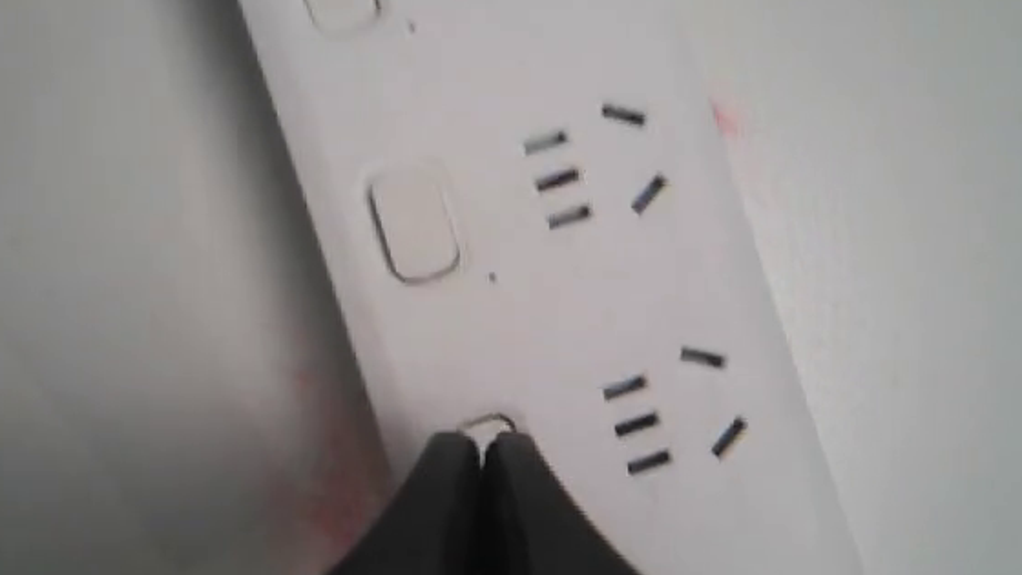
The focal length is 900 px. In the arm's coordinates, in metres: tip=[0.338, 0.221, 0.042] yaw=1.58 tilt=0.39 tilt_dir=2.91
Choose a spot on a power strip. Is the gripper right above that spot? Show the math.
Power strip: pixel (484, 84)
Spot straight below the gripper: (444, 473)
Gap right in the picture ≈ 0.004 m
Gap up in the picture ≈ 0.069 m
Picture right, in the arm's axes = (cos(yaw), sin(yaw)) = (cos(1.58), sin(1.58)) = (-0.009, 1.000)
Picture up, in the arm's axes = (-sin(yaw), cos(yaw)) = (-1.000, -0.009)
Move = gap right × picture right + gap up × picture up = 0.004 × (-0.009, 1.000) + 0.069 × (-1.000, -0.009) = (-0.069, 0.003) m
Target = tip + move = (0.338, 0.221) + (-0.069, 0.003) = (0.269, 0.224) m
Distance to move = √((-0.069)² + 0.003²) = 0.069 m
Lined up (within 0.02 m)? 0.069 ≥ 0.02, so no
